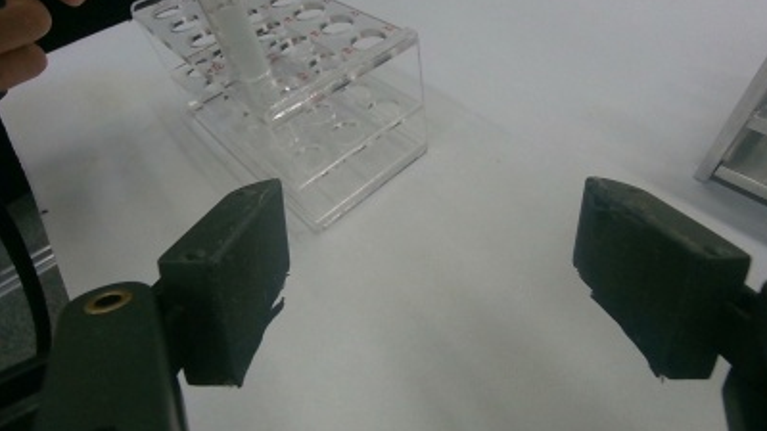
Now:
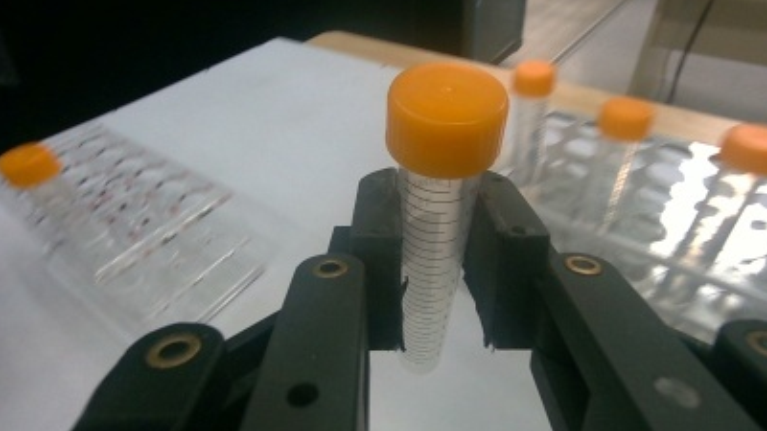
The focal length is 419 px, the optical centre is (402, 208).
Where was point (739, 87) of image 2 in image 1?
out of view
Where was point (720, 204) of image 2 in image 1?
out of view
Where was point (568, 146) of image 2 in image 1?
out of view
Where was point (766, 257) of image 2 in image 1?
out of view
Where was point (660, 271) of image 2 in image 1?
out of view
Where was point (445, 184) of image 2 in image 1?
moved
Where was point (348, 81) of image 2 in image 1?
out of view
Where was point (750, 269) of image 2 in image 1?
out of view
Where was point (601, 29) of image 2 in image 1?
out of view
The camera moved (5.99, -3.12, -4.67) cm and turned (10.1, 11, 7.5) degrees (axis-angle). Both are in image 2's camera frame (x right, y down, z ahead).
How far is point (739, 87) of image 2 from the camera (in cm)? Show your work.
Same point in image 1: out of view, so can't triangulate
Depth ≈ 180.3 cm
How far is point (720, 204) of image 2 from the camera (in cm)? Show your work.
Same point in image 1: out of view, so can't triangulate
Depth ≈ 20.1 cm
